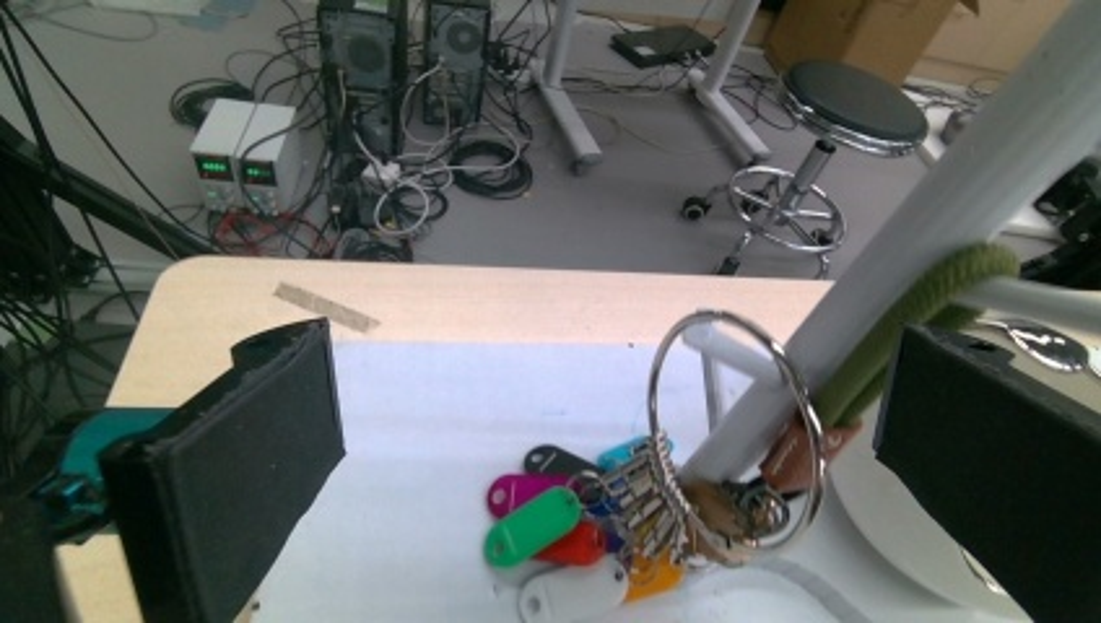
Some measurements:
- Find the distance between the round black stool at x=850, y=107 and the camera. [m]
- Its depth is about 1.128 m.
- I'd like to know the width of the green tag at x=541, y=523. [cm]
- Approximately 1.9 cm.
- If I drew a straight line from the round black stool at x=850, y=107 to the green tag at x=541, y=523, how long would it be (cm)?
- It's about 117.9 cm.
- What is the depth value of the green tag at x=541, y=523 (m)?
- 0.253 m or so.
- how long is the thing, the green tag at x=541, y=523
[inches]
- Best guess, 1.9 in.
